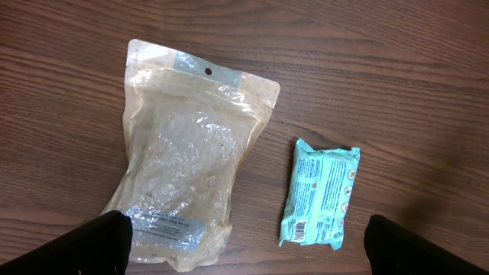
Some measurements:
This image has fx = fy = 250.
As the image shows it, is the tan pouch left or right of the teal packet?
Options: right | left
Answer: left
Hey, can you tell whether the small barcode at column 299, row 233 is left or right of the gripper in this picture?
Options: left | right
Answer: right
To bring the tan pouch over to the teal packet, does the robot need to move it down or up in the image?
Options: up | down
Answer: down
